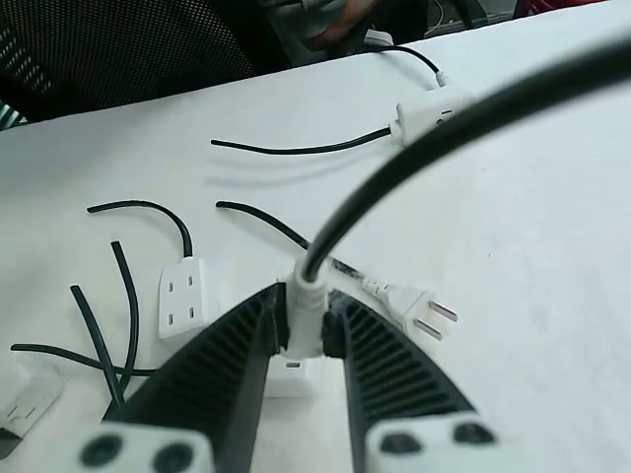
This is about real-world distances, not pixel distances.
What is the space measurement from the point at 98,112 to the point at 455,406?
43.3 cm

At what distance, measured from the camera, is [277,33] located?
1.458 feet

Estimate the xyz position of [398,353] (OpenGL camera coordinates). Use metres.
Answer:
(0.017, -0.027, -0.103)

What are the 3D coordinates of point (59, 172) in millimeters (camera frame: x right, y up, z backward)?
(-223, 54, -374)

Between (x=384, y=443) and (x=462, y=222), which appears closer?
(x=384, y=443)

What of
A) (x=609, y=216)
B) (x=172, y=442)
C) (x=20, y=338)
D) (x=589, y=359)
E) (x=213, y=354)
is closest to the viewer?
(x=172, y=442)

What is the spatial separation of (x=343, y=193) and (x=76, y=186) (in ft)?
0.73

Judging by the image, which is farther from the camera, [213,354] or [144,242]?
[144,242]

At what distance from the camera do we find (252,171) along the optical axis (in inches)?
12.81

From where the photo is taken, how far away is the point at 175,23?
415 mm

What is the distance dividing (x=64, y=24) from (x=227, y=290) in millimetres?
328

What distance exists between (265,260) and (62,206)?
0.616 ft

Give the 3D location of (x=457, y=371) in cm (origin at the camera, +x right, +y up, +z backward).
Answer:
(6.3, -6.4, -21.1)

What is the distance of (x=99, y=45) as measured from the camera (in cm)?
43.6

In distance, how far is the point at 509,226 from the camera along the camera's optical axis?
0.25m

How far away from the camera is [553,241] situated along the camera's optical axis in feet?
0.79

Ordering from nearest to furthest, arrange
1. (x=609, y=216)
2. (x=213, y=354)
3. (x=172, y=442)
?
(x=172, y=442), (x=213, y=354), (x=609, y=216)

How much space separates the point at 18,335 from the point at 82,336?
0.160 feet

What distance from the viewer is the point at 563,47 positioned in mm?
329

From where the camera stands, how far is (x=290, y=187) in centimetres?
30.8

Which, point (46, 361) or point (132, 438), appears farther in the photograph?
point (46, 361)

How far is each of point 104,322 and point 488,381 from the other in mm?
223

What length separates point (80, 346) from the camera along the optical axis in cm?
26.8
